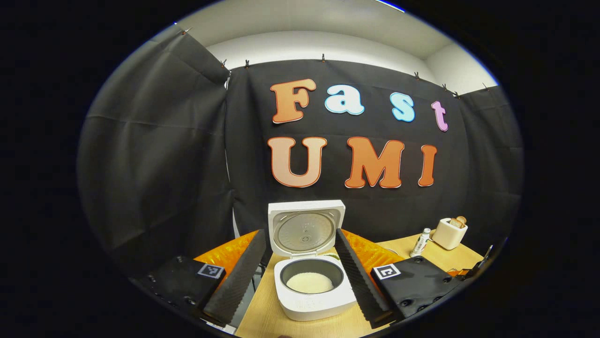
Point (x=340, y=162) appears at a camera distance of 80.5 centimetres.
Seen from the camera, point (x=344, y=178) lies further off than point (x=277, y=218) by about 40.3 centimetres.
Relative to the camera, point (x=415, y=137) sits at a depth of 72.7 centimetres.
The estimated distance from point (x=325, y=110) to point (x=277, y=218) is 70.1 centimetres.
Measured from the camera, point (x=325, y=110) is 79.1 centimetres away.
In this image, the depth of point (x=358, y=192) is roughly 80.8 centimetres.
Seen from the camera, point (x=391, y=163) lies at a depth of 76.2 centimetres.
